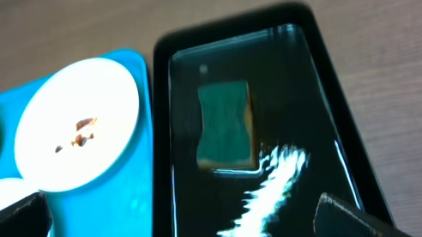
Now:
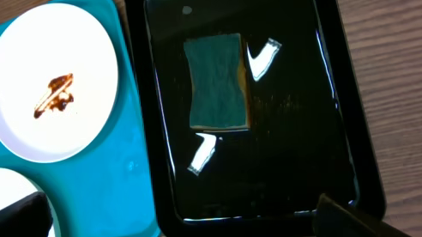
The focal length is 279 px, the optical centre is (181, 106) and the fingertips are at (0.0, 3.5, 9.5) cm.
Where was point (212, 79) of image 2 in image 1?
[220, 118]
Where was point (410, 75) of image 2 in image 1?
[409, 124]
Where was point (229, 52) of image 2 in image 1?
[237, 96]
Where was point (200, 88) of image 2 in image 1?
[209, 125]
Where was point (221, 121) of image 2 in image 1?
[227, 154]
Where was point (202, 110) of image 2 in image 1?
[210, 144]
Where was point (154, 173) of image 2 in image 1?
[156, 202]
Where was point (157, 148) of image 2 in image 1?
[163, 176]
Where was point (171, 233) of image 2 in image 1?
out of view
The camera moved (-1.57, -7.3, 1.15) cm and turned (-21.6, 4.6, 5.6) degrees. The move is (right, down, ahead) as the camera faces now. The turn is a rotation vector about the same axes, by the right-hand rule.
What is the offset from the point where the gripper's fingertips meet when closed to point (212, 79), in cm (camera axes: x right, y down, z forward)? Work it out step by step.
In image 1: (220, 118)
Lens distortion: small
With the camera's turn undone = (220, 118) rotated by (21.6, -4.6, -5.6) degrees = (194, 7)
Parallax in y = 7 − 79 = -72 px
Pixels from centre = 7 − 106 = -99 px
Depth = (focal length × move down − pixels from centre × move ahead) ÷ parallax = (279 × (-7.3) − (-99) × 1.15) ÷ (-72) = (-2036.7 − (-113.85)) ÷ (-72) = -1922.85 ÷ (-72) = 26.7 cm
Right of the camera = (x − centre x) × depth ÷ focal length = (212 − 181) × 26.7 ÷ 279 = 3.0 cm
Down from the camera = (y − centre y) × depth ÷ focal length = (79 − 106) × 26.7 ÷ 279 = -2.6 cm
Offset = (right, down, depth) − fingertips = (3.0, -2.6, 26.7) − (0.0, 3.5, 9.5) = (3.0, -6.1, 17.2) cm
If I closed now, would that point be between the fingertips? no
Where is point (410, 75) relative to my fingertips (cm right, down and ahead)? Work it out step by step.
In image 1: (409, 124)
Lens distortion: small
With the camera's turn undone = (409, 124) rotated by (21.6, -4.6, -5.6) degrees = (382, -4)
Parallax in y = -4 − 75 = -79 px
Pixels from centre = -4 − 106 = -110 px
Depth = (focal length × move down − pixels from centre × move ahead) ÷ parallax = (279 × (-7.3) − (-110) × 1.15) ÷ (-79) = (-2036.7 − (-126.5)) ÷ (-79) = -1910.2 ÷ (-79) = 24.2 cm
Right of the camera ≈ 20.2 cm
Down from the camera ≈ -2.7 cm
Offset = (right, down, depth) − fingertips = (20.2, -2.7, 24.2) − (0.0, 3.5, 9.5) = (20.2, -6.2, 14.7) cm
If I closed now, would that point be between the fingertips? no
